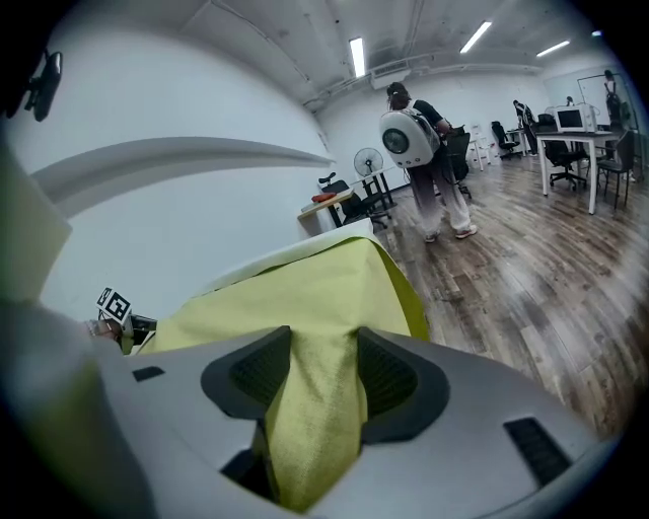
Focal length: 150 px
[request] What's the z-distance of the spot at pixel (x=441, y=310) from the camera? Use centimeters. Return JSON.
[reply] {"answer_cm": 76.6}
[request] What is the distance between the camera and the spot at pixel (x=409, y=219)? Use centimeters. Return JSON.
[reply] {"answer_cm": 202.7}
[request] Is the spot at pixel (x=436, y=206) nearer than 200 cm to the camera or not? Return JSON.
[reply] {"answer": true}
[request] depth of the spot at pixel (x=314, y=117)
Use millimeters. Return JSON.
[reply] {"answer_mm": 3579}
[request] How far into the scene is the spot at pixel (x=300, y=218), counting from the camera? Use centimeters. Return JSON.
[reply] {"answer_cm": 169.3}
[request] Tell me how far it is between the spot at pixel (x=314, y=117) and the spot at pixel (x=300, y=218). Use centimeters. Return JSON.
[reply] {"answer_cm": 407.6}
